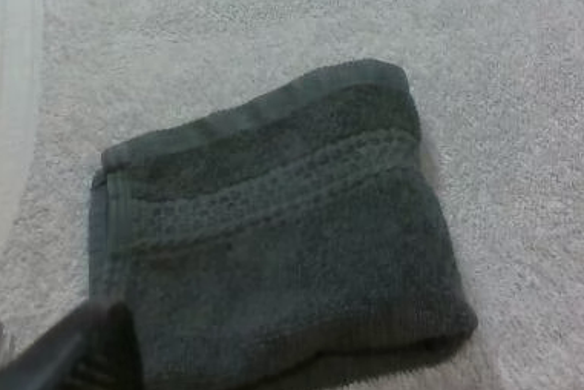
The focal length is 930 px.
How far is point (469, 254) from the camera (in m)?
0.366
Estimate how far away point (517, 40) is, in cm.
44.0
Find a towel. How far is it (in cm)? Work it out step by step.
Location: (269, 234)
Edge pixels: (93, 295), (434, 198)
Apparent size = √((434 − 93)² + (295 − 198)²) = 355 px
Physical size ≈ 13.9 cm
Distance = focal length × physical size ÷ apparent size = 930 × 13.9 ÷ 355 = 36.4 cm
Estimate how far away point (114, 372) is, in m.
0.093
